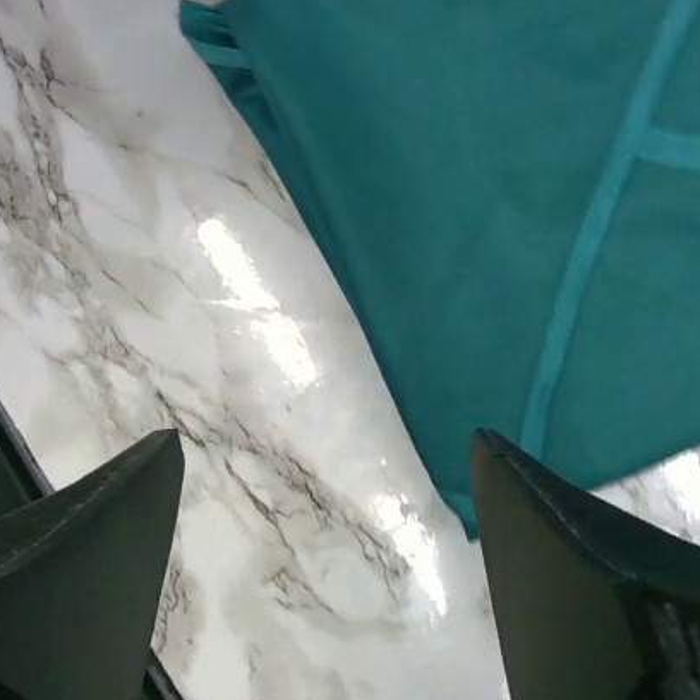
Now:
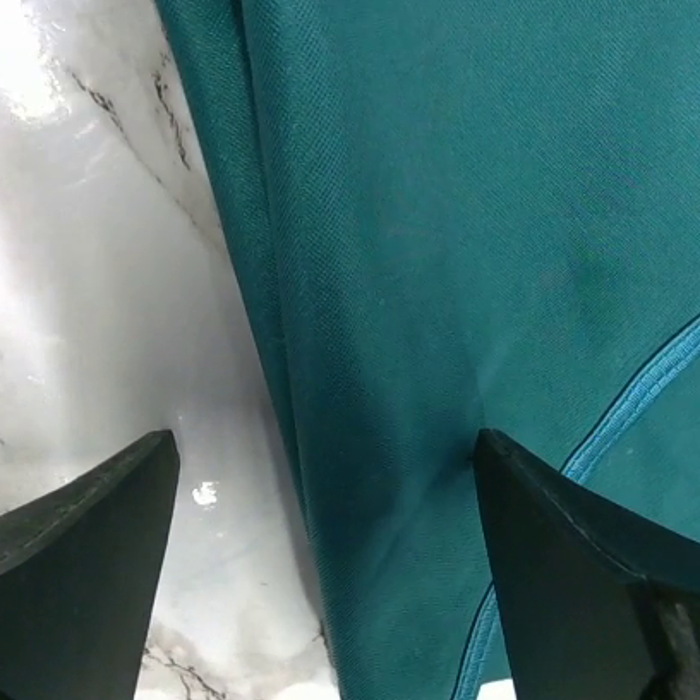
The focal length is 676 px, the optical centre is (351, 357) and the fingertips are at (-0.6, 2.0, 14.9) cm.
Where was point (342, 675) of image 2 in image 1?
[418, 451]
